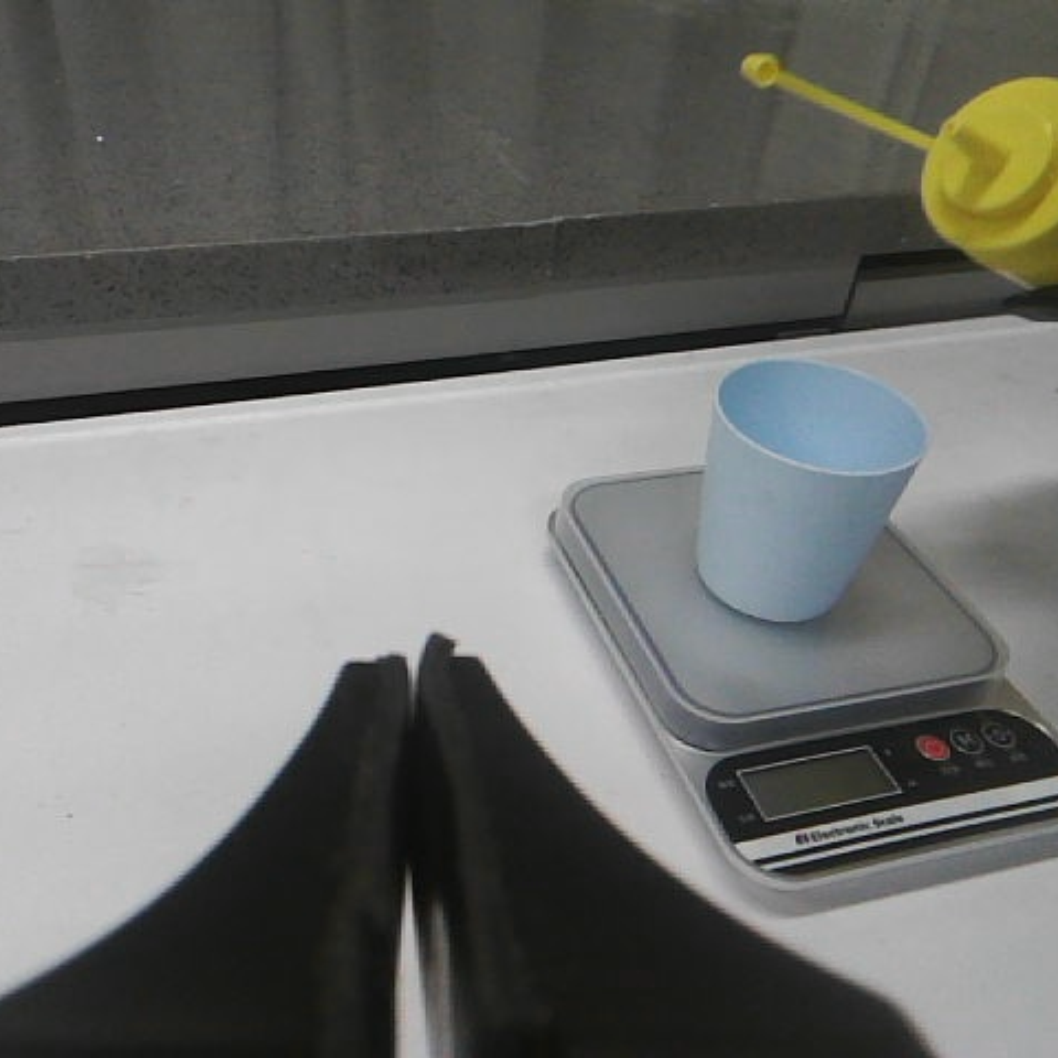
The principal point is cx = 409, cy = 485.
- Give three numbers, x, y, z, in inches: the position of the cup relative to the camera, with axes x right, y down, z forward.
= (6.3, -0.6, 16.8)
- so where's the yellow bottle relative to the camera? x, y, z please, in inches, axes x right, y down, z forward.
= (7.7, -4.0, 13.9)
